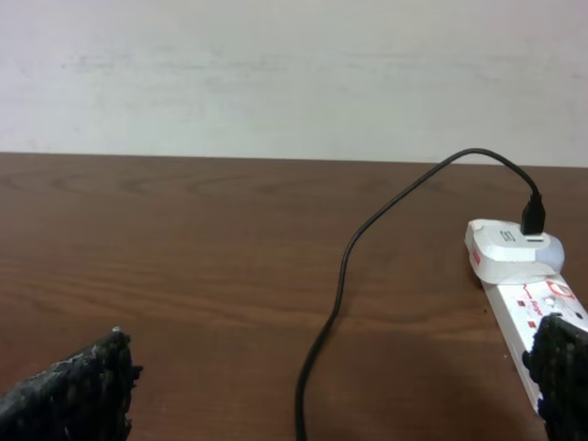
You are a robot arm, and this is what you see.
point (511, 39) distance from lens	475mm
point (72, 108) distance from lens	629mm
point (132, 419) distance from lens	265mm
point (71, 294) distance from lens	376mm
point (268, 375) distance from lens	285mm
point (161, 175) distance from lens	585mm
